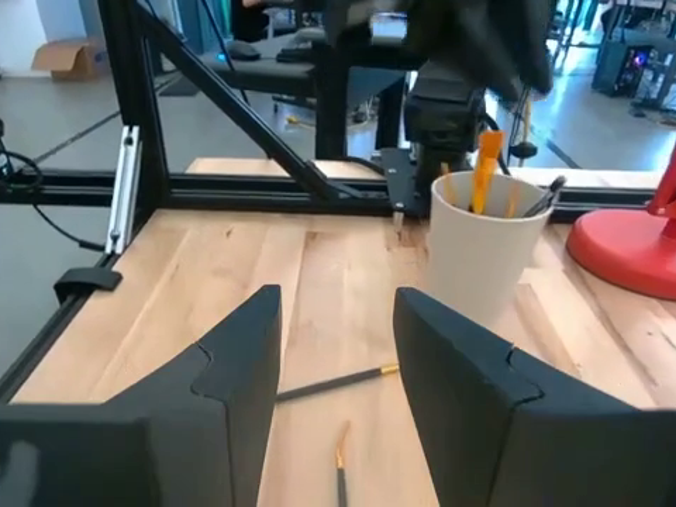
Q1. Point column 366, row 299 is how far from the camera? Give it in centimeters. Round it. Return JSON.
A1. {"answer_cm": 43}

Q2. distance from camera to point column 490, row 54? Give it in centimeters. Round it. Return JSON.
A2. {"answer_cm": 27}

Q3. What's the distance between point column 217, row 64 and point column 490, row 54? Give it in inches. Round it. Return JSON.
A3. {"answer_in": 38}

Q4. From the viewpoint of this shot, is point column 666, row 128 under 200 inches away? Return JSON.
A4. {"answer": true}

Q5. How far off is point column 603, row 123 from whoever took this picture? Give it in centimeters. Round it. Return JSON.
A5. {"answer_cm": 397}

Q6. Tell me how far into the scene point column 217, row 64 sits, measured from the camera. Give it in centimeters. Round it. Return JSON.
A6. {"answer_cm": 110}

